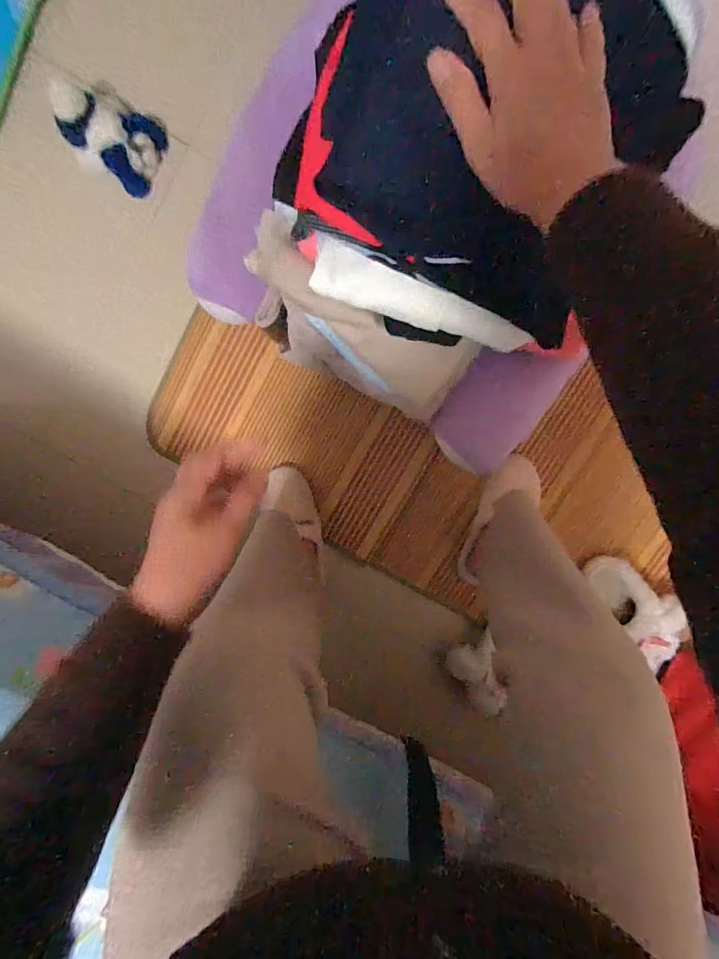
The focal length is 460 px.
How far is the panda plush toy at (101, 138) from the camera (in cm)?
73.0
